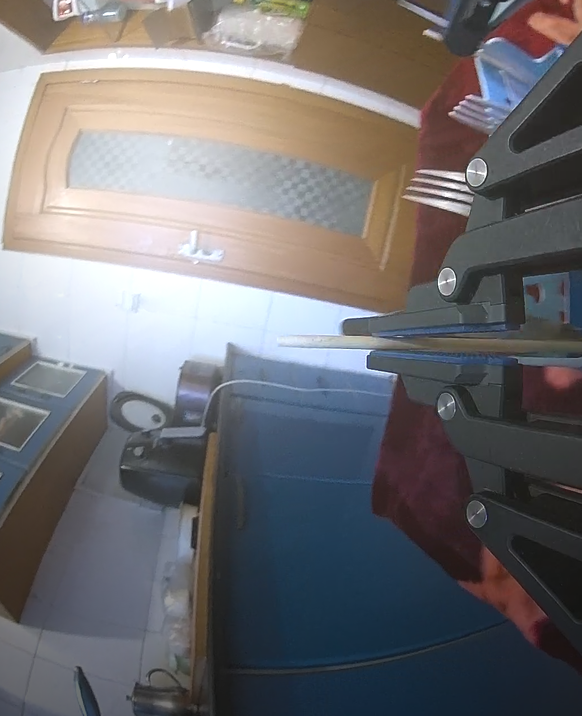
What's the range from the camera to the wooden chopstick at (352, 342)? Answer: 5.0 inches
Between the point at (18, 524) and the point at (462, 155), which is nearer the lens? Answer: the point at (462, 155)
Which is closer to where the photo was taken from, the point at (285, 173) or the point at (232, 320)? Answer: the point at (285, 173)
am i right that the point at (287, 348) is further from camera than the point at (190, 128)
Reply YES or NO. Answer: YES
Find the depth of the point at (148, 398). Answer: 57.9 inches
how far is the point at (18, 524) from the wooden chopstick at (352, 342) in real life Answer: 40.6 inches
